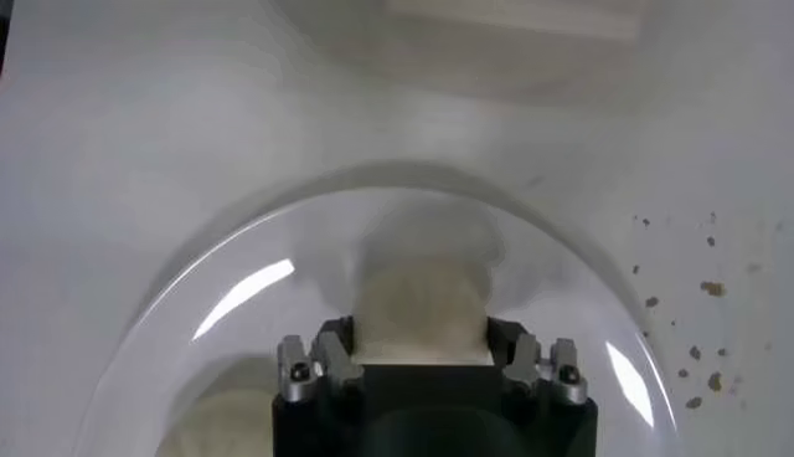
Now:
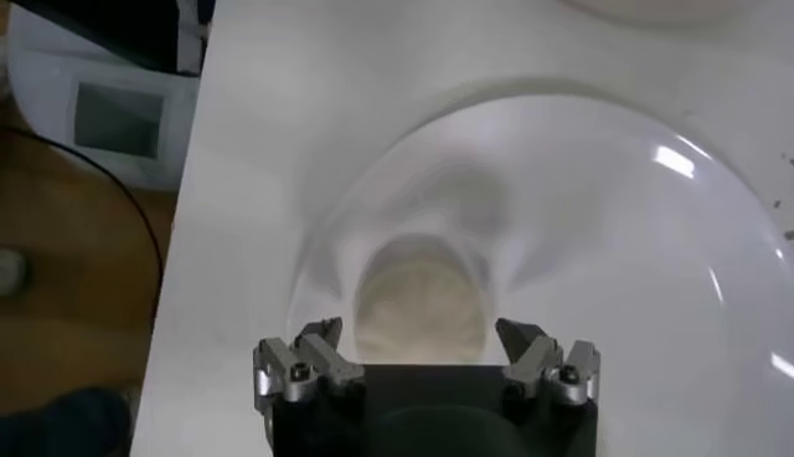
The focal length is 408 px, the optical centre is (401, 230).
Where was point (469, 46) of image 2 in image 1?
[287, 133]
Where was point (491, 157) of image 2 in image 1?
[314, 256]
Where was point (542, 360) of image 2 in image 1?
on the gripper
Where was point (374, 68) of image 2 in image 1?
[182, 168]
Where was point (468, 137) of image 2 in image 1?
[281, 239]
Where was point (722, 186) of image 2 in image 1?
[568, 262]
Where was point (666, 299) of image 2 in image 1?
hidden
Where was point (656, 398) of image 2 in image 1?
out of view
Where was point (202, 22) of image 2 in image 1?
hidden
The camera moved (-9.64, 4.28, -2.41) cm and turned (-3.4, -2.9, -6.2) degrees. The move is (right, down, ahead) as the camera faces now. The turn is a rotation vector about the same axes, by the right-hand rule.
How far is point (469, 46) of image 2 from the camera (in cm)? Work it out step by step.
Same point in image 1: (287, 133)
Lens distortion: small
Corrected for the turn = (287, 133) rotated by (3.4, 2.9, 6.2) degrees = (320, 98)
Shift in x = 320 - 469 = -149 px
Pixels from centre = 320 - 401 = -81 px
Depth = (focal length * move right - pixels from centre * move ahead) / shift = (408 * (-9.64) - (-81) * (-2.41)) / (-149) = (-3933.12 - 195.21) / (-149) = -4128.33 / (-149) = 27.7 cm
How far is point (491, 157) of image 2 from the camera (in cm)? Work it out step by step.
Same point in image 1: (314, 256)
Lens distortion: small
Corrected for the turn = (314, 256) rotated by (3.4, 2.9, 6.2) degrees = (334, 223)
Shift in x = 334 - 491 = -157 px
Pixels from centre = 334 - 401 = -67 px
Depth = (focal length * move right - pixels from centre * move ahead) / shift = (408 * (-9.64) - (-67) * (-2.41)) / (-157) = (-3933.12 - 161.47) / (-157) = -4094.59 / (-157) = 26.1 cm
